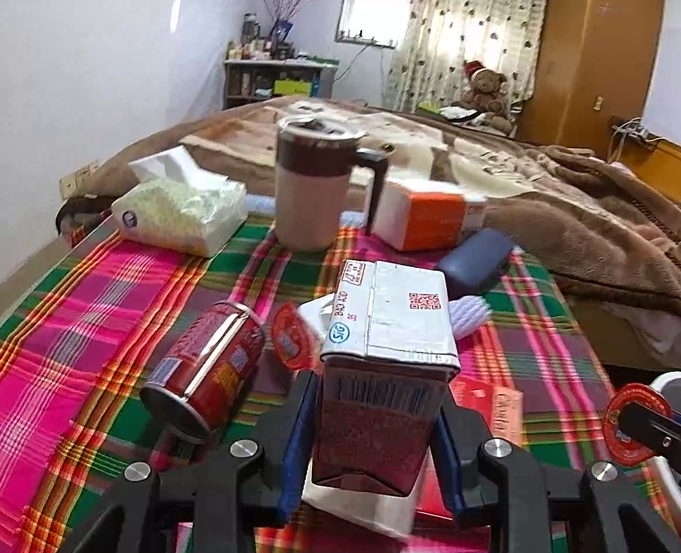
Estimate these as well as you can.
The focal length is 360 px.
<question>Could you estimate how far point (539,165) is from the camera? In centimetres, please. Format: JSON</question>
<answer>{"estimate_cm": 141.8}</answer>
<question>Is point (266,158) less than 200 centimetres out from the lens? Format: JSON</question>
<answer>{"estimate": true}</answer>
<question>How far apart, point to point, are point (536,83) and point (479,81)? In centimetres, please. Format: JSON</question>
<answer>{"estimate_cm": 41.5}</answer>
